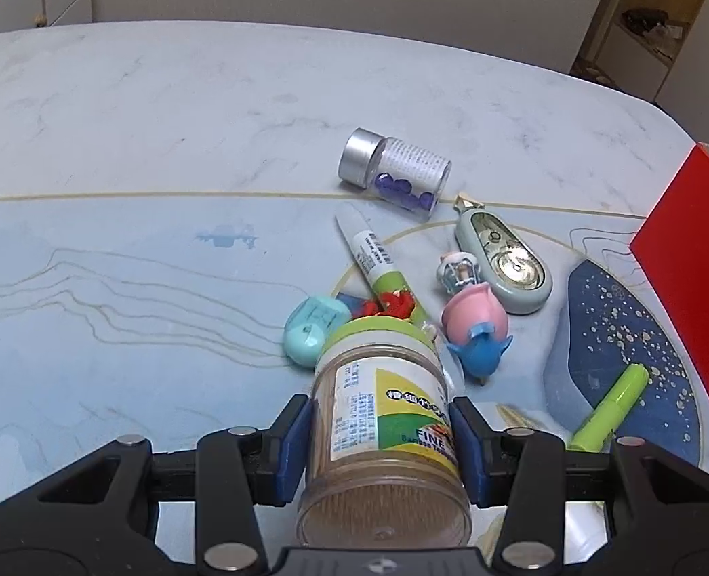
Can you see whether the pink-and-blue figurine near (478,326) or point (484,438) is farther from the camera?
the pink-and-blue figurine near (478,326)

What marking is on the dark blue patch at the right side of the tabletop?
gold speckles

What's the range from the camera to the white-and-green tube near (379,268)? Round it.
0.28 metres

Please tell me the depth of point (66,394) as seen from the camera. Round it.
0.21 metres

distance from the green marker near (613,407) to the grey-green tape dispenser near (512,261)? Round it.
0.11 metres

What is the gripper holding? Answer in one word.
jar

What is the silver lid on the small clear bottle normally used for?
It closes the bottle so the contents stay inside.

